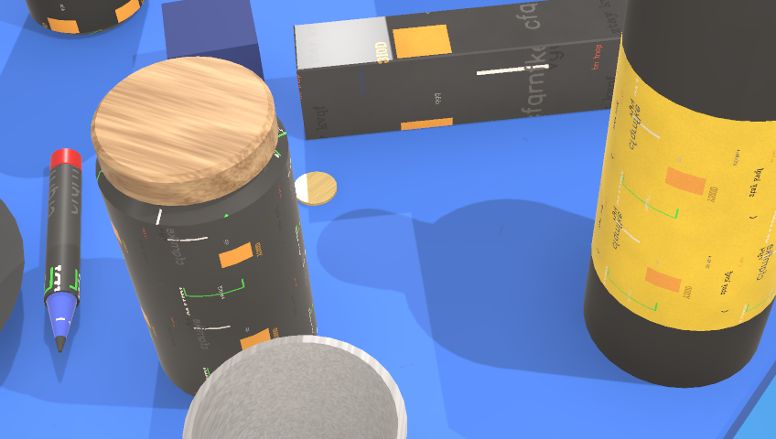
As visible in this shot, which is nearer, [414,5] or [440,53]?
[440,53]

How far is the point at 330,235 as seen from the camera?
51.9cm

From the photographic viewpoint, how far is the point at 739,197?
0.368m

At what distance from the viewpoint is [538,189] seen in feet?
1.746

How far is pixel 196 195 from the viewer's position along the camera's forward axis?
36.4 cm

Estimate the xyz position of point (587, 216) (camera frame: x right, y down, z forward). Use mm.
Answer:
(94, -2, 519)

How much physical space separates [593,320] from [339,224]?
0.131 m

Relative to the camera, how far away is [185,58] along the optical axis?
0.397 meters

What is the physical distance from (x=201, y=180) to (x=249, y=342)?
0.089 m

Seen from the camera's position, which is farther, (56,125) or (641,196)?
(56,125)

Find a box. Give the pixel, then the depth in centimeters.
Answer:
[458,66], 53.5 centimeters

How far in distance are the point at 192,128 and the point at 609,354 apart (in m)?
0.202

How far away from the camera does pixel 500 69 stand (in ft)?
1.771

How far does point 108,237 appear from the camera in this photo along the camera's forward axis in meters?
0.524

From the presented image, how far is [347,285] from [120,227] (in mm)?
138

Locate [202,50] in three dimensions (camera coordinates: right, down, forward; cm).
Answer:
(-9.1, -8.3, 54.3)

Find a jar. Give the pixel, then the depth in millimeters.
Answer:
(203, 211), 370 millimeters

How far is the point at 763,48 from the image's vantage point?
0.321 meters

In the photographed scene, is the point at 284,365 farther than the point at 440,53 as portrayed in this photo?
No
